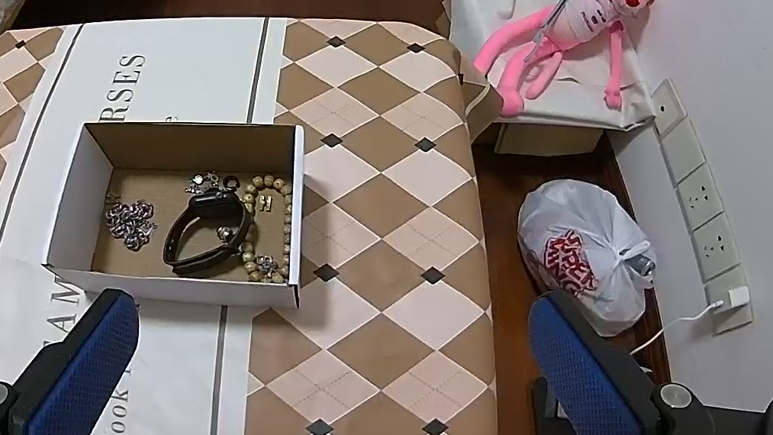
If a cord tied at the lens exactly reached the pink plush toy, would it be too short for the black watch? -> no
If the pink plush toy and the black watch traded places, would the pink plush toy end up to the right or left of the black watch? -> left
On a slide of this picture viewed from its printed side, which way from the black watch is the pink plush toy, right or left? -> right
In a re-render with exponential distance fog, which would show stronger contrast, the black watch or the pink plush toy? -> the black watch
If this photo were cropped to just its left half, would most of the cardboard box at (130, 162) survive the crop? -> yes
